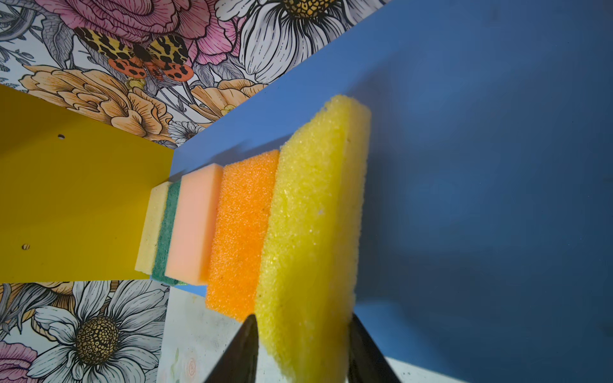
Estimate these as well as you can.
Test item: indicate whether the orange sponge near <247, 181> is located left or right of the gripper.
left
What forward advance puts the fingertips level with the cream rectangular foam sponge near <201, 182> in inches?
5.3
you need to point at the orange sponge near <247, 181> - up or down in your camera picture?
up
What movement along the gripper's own three axes takes its tips to the yellow sponge near <305, 301> in inches? Count right and up and forward as positive.
0.1, 0.6, 0.0
gripper axis vs the cream rectangular foam sponge near <201, 182>: inside 2 in?
no
Estimate how much forward motion is left before the fingertips draw even with the orange sponge near <247, 181>. (Unit: inches)
4.1
